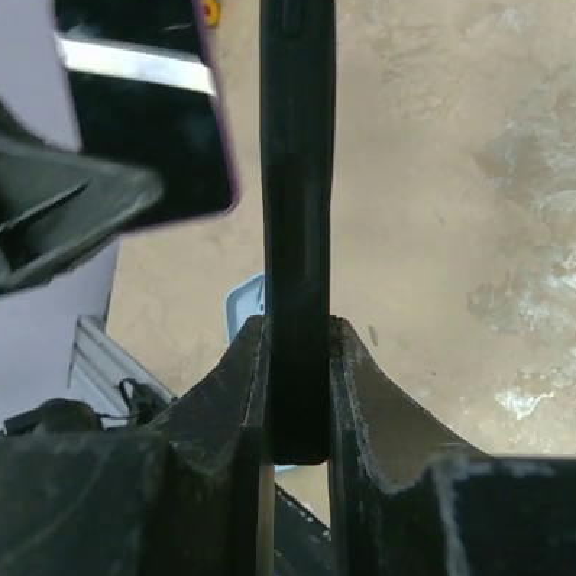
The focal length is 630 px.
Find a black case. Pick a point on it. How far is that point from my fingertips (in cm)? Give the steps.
Where the fingertips would meet: at (300, 366), depth ≈ 14.8 cm
Black case: at (298, 117), depth ≈ 10.7 cm
Ahead = object depth - fingertip depth = 10.7 - 14.8 = -4.1 cm
Right of the fingertips ≈ 0.0 cm
Down from the fingertips ≈ -4.9 cm
Distance = sqrt(ahead^2 + right^2 + down^2) = sqrt((-4.1)^2 + 0.0^2 + (-4.9)^2) = 6.4 cm
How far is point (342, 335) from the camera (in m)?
0.128
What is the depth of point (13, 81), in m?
0.711
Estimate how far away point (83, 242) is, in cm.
28.4
